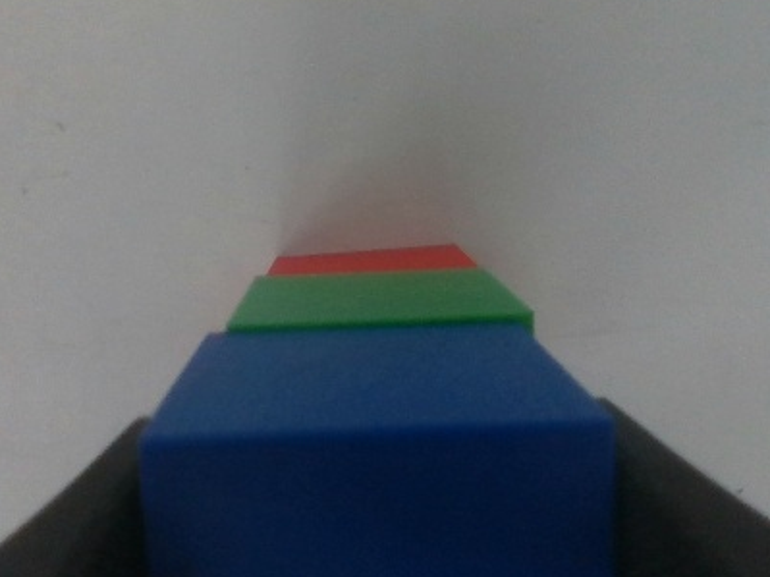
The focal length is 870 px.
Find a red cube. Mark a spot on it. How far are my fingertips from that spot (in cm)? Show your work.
Where the fingertips would meet: at (382, 485), depth ≈ 11.9 cm
Red cube: at (373, 261), depth ≈ 22.2 cm
Forward = object depth - fingertip depth = 22.2 - 11.9 = 10.3 cm
Right of the fingertips ≈ 0.1 cm
Down from the fingertips ≈ -3.0 cm
Distance = √(forward² + right² + down²) = √(10.3² + 0.1² + (-3.0)²) = 10.7 cm
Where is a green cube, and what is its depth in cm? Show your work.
Position in the image: (383, 303)
Edge pixels: (241, 300), (516, 298)
Span in pixels = √((516 - 241)² + (300 - 298)²) = 275 px
Actual span ≈ 5.6 cm
Depth = focal length × actual span / span in pixels = 870 × 5.6 / 275 = 17.7 cm
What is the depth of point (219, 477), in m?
0.10
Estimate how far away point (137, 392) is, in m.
0.24
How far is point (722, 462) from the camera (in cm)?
24.9
